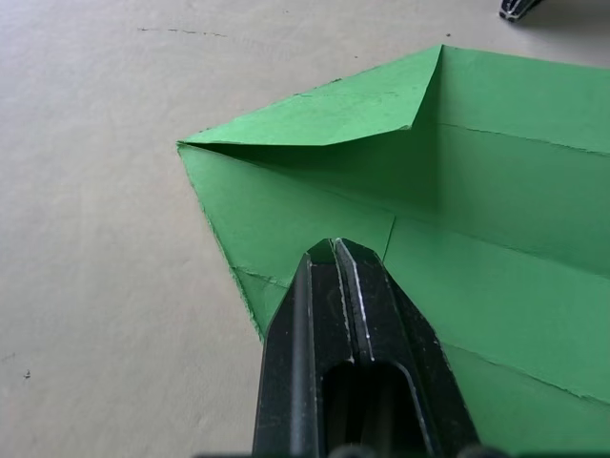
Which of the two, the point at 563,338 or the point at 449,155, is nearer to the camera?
the point at 563,338

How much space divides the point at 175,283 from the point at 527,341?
9.1 centimetres

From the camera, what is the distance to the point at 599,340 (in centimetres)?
9.4

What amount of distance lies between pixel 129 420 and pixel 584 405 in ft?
0.35

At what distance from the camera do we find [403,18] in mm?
154

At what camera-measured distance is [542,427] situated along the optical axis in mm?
84

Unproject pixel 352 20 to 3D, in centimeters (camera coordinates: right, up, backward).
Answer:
(1.9, 8.4, -15.1)

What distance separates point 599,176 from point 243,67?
4.78 inches

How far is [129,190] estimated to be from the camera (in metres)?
0.11

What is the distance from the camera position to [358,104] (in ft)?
0.40

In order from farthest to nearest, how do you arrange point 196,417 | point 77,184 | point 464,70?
1. point 464,70
2. point 77,184
3. point 196,417

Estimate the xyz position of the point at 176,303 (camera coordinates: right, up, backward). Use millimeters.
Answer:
(-33, -20, -97)

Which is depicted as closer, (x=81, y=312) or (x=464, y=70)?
(x=81, y=312)

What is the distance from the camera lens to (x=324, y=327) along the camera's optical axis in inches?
2.43

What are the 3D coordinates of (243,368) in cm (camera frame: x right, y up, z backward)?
(-1.5, -3.5, -9.2)

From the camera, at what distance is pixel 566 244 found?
0.11 m

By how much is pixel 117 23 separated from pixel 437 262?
145 mm

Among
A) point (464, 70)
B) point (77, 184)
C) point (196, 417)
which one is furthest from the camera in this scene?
point (464, 70)

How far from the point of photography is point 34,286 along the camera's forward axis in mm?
94

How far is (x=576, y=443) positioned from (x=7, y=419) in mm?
127

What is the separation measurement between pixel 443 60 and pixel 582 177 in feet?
0.20

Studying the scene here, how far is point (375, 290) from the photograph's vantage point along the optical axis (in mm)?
69
